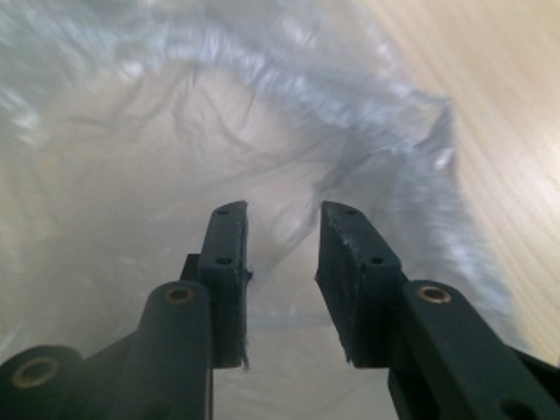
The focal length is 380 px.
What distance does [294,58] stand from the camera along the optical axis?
0.264m

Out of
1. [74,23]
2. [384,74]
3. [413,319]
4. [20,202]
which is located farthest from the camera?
[384,74]

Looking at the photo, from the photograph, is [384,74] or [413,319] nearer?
[413,319]

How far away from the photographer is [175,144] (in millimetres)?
237

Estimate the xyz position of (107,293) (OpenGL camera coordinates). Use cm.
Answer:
(-10.1, -4.9, -21.5)

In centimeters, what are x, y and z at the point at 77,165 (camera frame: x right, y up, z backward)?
(-12.2, 2.7, -22.1)

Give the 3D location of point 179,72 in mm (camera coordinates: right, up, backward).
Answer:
(-67, 91, -246)

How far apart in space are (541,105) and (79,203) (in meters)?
0.336

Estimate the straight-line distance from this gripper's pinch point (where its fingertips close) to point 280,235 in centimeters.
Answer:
12.5

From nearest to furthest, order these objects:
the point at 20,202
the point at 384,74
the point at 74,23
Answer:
the point at 20,202 → the point at 74,23 → the point at 384,74

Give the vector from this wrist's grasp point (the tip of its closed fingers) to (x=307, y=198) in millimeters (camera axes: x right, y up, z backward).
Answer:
(17, 14, -133)

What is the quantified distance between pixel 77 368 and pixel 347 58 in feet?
0.866

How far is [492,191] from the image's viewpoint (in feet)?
0.907

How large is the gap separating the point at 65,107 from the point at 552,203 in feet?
1.106

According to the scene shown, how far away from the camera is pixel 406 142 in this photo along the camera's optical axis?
269mm

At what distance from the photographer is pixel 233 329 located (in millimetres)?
83

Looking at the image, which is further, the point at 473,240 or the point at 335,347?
the point at 473,240

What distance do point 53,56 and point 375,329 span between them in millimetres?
252

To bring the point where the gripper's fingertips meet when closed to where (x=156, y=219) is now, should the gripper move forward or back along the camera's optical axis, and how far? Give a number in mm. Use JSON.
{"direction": "forward", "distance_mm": 113}

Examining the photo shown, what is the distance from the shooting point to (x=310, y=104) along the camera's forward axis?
25.6 centimetres

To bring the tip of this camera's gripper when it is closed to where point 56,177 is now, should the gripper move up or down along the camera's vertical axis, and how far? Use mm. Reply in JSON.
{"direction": "up", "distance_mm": 26}

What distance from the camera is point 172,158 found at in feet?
0.771

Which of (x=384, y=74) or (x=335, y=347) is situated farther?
(x=384, y=74)

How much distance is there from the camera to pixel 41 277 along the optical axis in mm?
206

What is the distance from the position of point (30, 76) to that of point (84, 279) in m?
0.131

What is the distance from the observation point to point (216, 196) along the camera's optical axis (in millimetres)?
236

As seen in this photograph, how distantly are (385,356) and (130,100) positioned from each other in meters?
0.217
